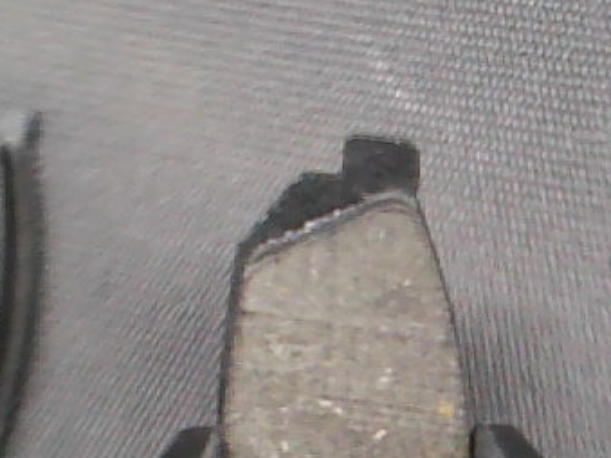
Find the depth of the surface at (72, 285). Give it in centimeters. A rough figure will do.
19 cm
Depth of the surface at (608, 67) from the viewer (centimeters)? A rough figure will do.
17 cm
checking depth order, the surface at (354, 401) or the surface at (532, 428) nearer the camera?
the surface at (354, 401)
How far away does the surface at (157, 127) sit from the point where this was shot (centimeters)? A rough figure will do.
19 cm
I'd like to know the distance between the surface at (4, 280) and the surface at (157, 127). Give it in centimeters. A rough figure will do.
4 cm
